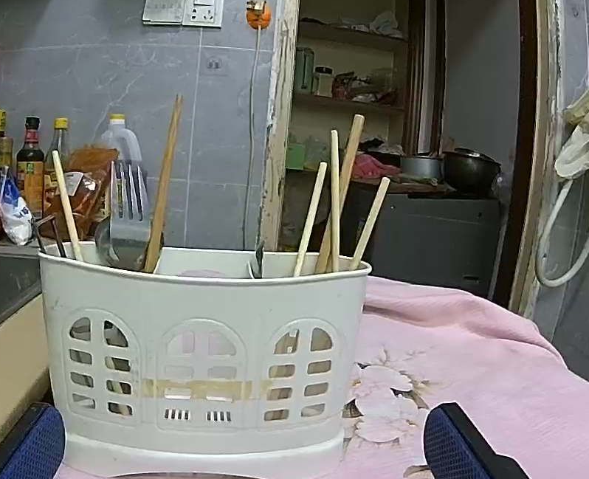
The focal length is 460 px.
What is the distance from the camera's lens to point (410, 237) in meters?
1.422

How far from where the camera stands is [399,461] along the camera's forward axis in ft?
0.882

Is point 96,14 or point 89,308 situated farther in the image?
point 96,14

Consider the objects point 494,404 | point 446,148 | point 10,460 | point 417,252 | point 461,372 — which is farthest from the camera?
point 446,148

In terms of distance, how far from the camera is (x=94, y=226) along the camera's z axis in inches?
32.85

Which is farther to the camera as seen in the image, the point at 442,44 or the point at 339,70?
the point at 339,70

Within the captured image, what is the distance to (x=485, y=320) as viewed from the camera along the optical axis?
1.756ft

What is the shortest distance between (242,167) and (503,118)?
110.3cm

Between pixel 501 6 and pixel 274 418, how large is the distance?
1814mm

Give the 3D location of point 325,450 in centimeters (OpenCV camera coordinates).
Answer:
(2.1, 12.6, 25.2)

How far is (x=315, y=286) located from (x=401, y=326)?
1.103 ft

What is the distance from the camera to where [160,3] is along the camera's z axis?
86.5 cm

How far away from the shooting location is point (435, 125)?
211.7 centimetres

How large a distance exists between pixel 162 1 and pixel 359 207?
0.924 meters

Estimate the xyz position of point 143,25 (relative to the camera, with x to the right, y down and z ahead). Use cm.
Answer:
(-31.3, -47.6, 87.2)

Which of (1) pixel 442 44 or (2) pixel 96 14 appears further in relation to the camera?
(1) pixel 442 44

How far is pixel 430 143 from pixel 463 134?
31.6 cm

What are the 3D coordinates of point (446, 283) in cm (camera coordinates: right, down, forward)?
(52.2, 14.0, 148.8)

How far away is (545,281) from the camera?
1.016 metres

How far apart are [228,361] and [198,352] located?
16 mm

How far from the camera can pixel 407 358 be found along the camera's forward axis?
0.449m

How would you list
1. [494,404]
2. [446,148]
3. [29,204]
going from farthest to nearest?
[446,148] > [29,204] > [494,404]

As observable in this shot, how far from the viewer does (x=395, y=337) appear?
49.5 centimetres
